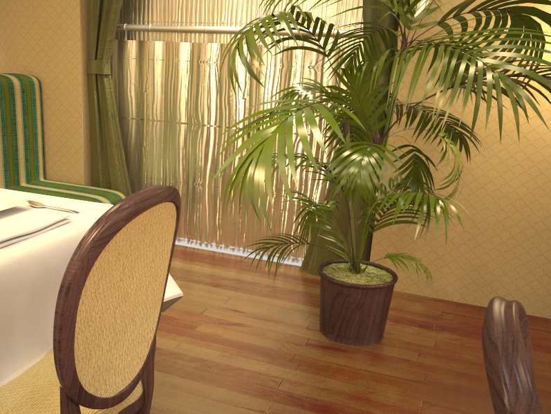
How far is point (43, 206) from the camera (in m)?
1.76
